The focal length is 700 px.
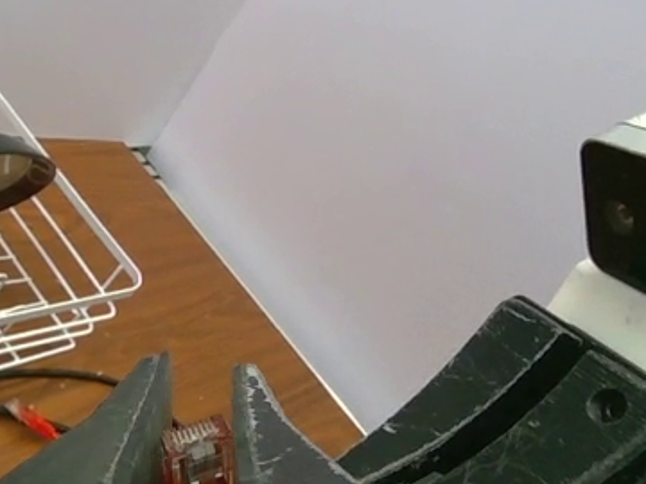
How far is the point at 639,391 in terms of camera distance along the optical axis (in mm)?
154

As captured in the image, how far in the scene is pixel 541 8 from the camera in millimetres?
761

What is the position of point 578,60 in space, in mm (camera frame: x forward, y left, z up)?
(746, -257, 184)

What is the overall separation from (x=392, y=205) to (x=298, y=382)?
239 mm

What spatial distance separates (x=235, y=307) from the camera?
2.788 ft

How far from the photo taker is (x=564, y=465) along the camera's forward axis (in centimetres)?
15.1

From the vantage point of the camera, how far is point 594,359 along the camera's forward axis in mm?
164

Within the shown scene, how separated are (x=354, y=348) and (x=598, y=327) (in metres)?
0.719

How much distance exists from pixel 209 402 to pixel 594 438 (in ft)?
1.904

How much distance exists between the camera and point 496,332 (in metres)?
0.184

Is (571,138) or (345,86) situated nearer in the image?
(571,138)

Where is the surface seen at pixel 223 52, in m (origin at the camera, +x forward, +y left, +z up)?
(0.966, 0.139, 0.261)

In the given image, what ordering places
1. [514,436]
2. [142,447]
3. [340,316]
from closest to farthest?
[142,447]
[514,436]
[340,316]

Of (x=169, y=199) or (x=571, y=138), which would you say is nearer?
(x=571, y=138)

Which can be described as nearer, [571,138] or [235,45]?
[571,138]

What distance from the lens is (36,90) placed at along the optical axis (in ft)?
2.595

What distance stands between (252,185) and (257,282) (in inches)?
5.25

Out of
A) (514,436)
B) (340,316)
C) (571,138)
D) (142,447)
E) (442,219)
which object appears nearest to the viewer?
(142,447)

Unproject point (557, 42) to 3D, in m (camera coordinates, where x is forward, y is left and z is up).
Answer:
(0.755, -0.238, 0.205)

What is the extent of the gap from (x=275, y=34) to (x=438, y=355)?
1.506 feet

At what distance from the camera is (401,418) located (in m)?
0.113

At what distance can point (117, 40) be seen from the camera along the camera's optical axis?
2.717ft

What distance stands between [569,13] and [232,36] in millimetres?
430
